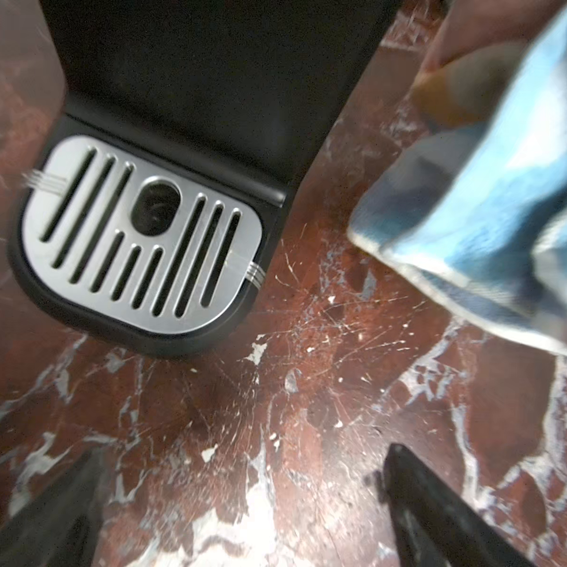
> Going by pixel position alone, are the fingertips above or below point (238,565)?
Above
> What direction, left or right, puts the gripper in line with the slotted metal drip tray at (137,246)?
Left
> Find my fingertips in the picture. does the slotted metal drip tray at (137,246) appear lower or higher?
Higher
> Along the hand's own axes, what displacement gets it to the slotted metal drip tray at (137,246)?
Left 1.9 in, up 1.4 in, forward 2.9 in
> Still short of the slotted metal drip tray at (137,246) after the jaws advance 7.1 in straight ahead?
No
